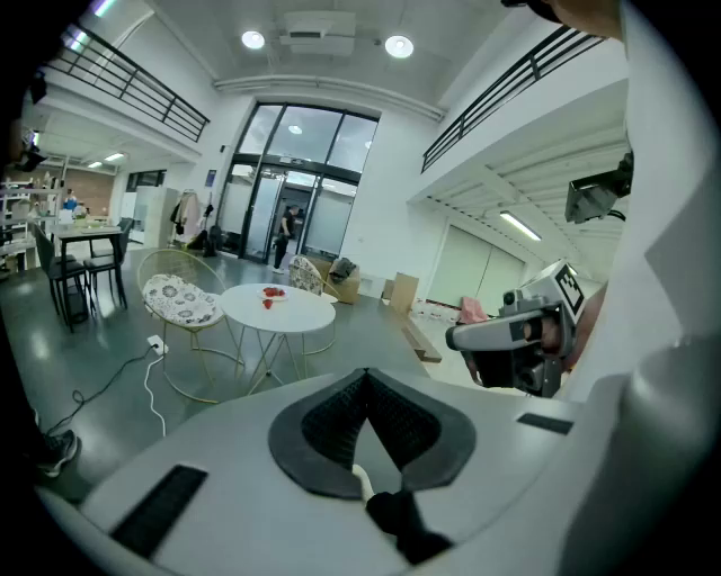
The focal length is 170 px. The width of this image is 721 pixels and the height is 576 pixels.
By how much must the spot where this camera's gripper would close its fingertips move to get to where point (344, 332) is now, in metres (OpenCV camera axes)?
(-0.230, 0.515, 1.904)

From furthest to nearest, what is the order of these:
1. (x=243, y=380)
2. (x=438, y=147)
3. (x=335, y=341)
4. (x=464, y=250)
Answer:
(x=464, y=250) → (x=438, y=147) → (x=335, y=341) → (x=243, y=380)

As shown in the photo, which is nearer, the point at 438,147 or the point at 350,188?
the point at 438,147

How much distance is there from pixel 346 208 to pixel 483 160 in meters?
3.123

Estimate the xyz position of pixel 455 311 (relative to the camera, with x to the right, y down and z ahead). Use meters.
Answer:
(2.533, 0.687, 4.250)

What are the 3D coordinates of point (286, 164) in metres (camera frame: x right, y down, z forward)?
(-1.890, -3.035, 3.504)

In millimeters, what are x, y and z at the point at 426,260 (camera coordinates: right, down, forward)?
(1610, -643, 4096)

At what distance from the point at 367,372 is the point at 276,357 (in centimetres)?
142.0

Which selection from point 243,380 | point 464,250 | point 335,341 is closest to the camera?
point 243,380

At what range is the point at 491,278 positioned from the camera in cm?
446.6

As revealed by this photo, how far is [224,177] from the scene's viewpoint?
10.714 ft

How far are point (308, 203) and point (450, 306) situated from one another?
15.343ft

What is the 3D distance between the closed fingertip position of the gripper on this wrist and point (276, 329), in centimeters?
48.3

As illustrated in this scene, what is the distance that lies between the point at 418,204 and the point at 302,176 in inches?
116.27

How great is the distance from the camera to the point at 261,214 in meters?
3.786

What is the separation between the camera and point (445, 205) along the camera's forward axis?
382.0 centimetres

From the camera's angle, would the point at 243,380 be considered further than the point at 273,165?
No

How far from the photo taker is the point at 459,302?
14.722 feet

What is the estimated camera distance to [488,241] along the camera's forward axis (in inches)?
163.09

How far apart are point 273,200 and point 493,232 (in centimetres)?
611.7

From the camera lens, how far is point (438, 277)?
426.7 centimetres

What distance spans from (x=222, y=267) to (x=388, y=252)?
147.62 inches

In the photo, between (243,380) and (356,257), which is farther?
(356,257)

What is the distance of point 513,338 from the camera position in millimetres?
131

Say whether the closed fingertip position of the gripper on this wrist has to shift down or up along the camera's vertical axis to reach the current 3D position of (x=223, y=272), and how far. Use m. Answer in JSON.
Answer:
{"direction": "up", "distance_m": 0.310}

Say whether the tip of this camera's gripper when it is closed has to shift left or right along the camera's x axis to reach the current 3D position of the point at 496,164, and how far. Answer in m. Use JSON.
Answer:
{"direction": "right", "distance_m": 1.756}

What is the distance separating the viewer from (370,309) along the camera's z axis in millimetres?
3136
